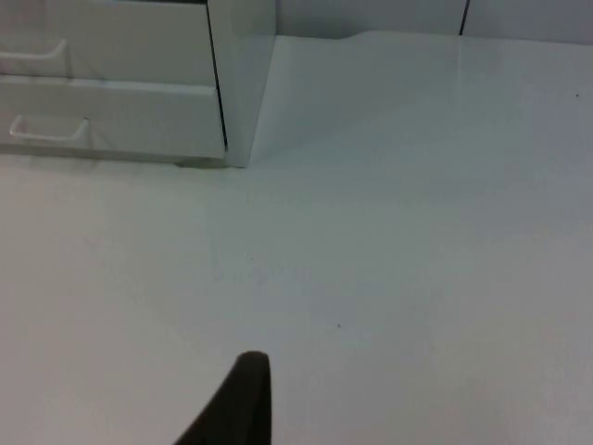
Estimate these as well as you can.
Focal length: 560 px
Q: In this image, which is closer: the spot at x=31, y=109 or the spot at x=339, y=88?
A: Between the spot at x=31, y=109 and the spot at x=339, y=88, the one closer to the camera is the spot at x=31, y=109.
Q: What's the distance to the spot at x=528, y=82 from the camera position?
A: The range from the camera to the spot at x=528, y=82 is 65.8 centimetres.
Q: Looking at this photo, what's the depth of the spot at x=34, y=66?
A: The spot at x=34, y=66 appears at a camera distance of 49.0 centimetres.
